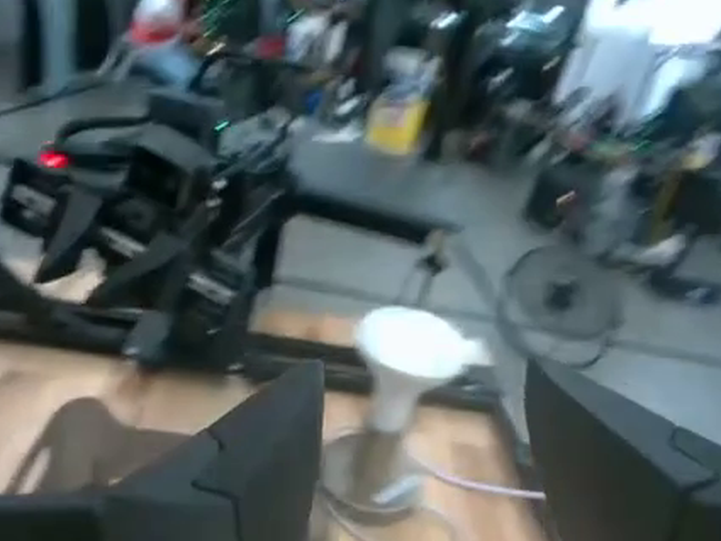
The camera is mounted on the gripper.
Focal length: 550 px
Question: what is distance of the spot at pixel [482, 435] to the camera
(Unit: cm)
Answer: Roughly 62.8 cm from the viewpoint.

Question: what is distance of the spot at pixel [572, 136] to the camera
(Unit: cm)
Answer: Roughly 506.9 cm from the viewpoint.

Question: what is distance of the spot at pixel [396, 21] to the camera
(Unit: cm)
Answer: Roughly 115.5 cm from the viewpoint.

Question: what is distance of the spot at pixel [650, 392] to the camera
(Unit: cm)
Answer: Roughly 276.6 cm from the viewpoint.

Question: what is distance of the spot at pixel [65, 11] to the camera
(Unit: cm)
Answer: Roughly 483.6 cm from the viewpoint.

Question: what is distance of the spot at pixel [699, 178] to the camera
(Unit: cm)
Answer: Roughly 440.4 cm from the viewpoint.

